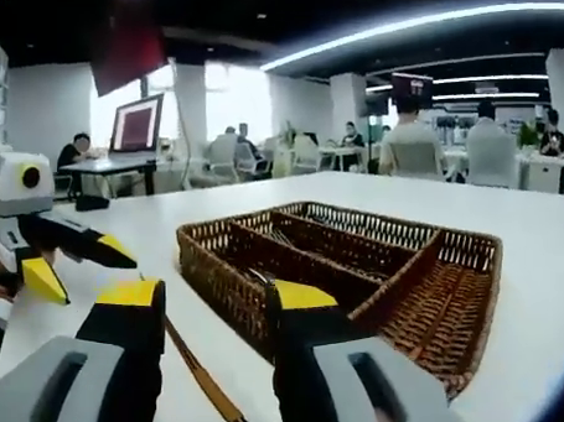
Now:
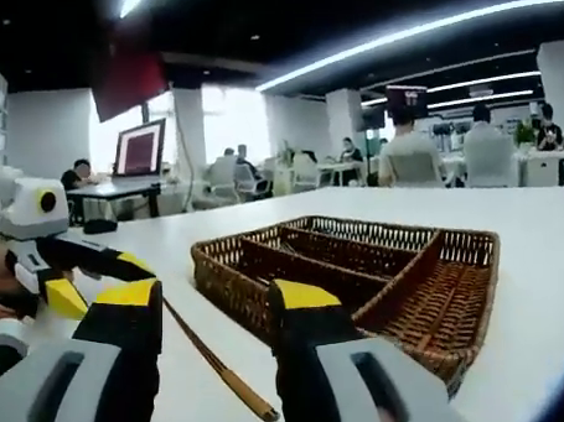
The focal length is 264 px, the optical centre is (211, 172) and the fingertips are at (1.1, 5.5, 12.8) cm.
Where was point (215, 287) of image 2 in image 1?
[198, 273]
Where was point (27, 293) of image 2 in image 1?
[7, 272]
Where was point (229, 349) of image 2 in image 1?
[205, 343]
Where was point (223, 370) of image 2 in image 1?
[196, 367]
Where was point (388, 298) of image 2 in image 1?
[381, 302]
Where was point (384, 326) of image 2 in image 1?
[375, 331]
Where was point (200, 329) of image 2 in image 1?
[177, 319]
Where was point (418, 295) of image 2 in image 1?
[412, 298]
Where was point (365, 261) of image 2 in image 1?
[359, 256]
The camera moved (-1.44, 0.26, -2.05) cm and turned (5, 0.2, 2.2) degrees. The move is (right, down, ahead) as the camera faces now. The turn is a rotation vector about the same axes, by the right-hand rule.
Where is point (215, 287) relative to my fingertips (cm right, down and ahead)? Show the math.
Match in image 1: (198, 273)
Lens distortion: too large to triangulate
Estimated depth: about 28.3 cm
Right of the camera: about 0.5 cm
Down from the camera: about 13.4 cm
From the fingertips = (right, down, depth) - fingertips = (0.5, 13.4, 28.3) - (1.1, 5.5, 12.8) = (-0.6, 7.9, 15.5) cm
Would the fingertips close on that exact spot? no
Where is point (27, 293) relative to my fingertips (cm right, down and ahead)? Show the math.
Match in image 1: (7, 272)
Lens distortion: too large to triangulate
Estimated depth: about 22.7 cm
Right of the camera: about -21.3 cm
Down from the camera: about 14.3 cm
From the fingertips = (right, down, depth) - fingertips = (-21.3, 14.3, 22.7) - (1.1, 5.5, 12.8) = (-22.4, 8.8, 9.9) cm
Would the fingertips close on that exact spot? no
